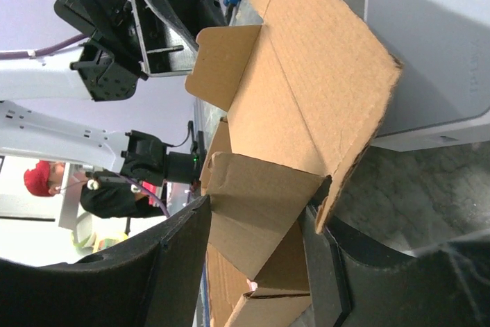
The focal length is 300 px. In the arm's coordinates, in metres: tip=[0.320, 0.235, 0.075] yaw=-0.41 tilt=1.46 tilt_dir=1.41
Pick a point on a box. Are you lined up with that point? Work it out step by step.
Box: at (298, 74)
Spot straight below the gripper: (359, 216)
Error right in the image ≈ 0.020 m (measured in the arm's xy plane; from this camera angle, the point appears left of the landing spot)
Error up in the image ≈ 0.071 m
Image right, in the arm's axes = (cos(yaw), sin(yaw)) = (cos(-0.41), sin(-0.41)) = (0.917, -0.399)
Image up, in the arm's axes = (-sin(yaw), cos(yaw)) = (0.399, 0.917)
Move = error right · image right + error up · image up = 0.020 · (0.917, -0.399) + 0.071 · (0.399, 0.917) = (0.047, 0.057) m
Goal = tip + move = (0.320, 0.235) + (0.047, 0.057) = (0.367, 0.292) m
Distance to move = √(0.047² + 0.057²) = 0.074 m
Lined up (within 0.02 m)? 0.074 ≥ 0.02, so no
